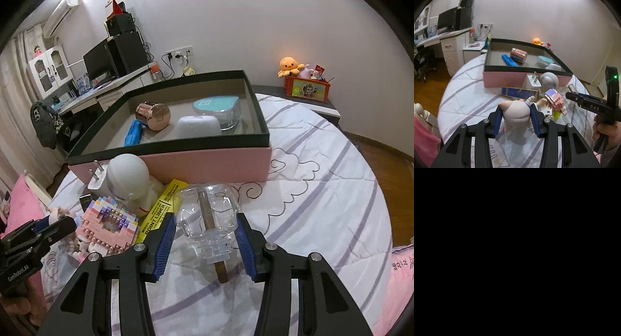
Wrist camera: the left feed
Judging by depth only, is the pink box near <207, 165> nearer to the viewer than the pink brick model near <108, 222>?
no

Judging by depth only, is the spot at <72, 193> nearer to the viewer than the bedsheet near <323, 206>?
no

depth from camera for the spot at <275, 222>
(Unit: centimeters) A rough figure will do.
13 centimeters

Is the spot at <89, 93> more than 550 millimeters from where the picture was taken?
yes

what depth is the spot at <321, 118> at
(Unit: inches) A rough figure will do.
8 inches

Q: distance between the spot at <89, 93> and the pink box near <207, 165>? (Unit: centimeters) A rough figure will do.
159 centimeters

